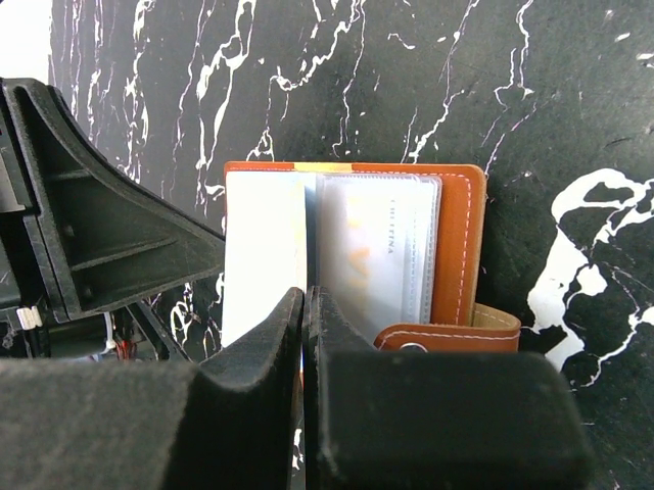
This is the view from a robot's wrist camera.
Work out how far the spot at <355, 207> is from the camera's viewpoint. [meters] The distance from the camera to the spot at <355, 207> is 0.14 m.
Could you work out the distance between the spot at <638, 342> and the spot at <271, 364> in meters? As the crow flies, the spot at <638, 342> to the spot at <271, 364> is 0.10 m.
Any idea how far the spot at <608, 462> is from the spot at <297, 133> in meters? The straight-line distance between the spot at <608, 462> and the spot at <297, 133> is 0.17 m.
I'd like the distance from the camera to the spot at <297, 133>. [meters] The depth of the spot at <297, 133> is 0.19 m.
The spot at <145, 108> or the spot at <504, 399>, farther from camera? Measured from the camera, the farther of the spot at <145, 108> and the spot at <504, 399> is the spot at <145, 108>.
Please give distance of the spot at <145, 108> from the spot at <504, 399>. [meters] The spot at <145, 108> and the spot at <504, 399> sit about 0.33 m from each other.
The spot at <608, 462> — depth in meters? From the lens, the spot at <608, 462> is about 0.12 m away.
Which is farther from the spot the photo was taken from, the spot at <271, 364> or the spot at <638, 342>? From the camera's viewpoint, the farther of the spot at <271, 364> and the spot at <638, 342> is the spot at <638, 342>.
